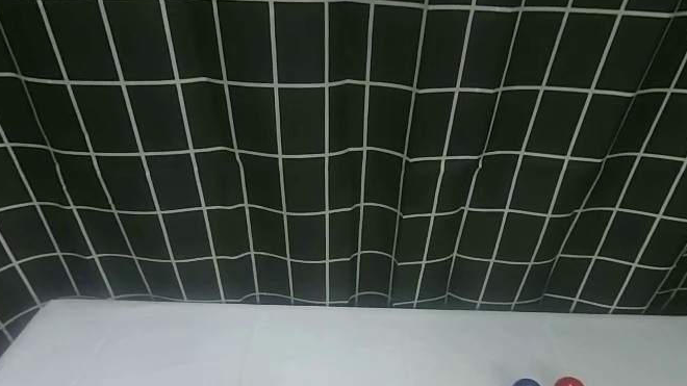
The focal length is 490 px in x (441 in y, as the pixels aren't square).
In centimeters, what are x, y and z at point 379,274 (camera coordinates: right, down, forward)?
(5.1, 12.7, 68.6)

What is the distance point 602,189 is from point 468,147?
0.19 metres

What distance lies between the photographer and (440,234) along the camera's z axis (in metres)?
0.65

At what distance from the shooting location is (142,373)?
0.56 m

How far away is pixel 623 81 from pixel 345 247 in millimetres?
380

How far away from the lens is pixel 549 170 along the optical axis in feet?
1.99

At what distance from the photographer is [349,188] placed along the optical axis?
613 mm

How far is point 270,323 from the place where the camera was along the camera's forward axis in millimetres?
661

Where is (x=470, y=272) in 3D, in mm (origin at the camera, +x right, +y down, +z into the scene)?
(179, 125, 682)

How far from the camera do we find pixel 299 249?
2.121ft

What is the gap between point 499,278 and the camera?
2.244ft

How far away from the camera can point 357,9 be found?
0.52 meters

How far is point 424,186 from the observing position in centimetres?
59.8

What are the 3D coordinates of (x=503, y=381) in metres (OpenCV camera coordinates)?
(0.197, 0.257, 0.574)
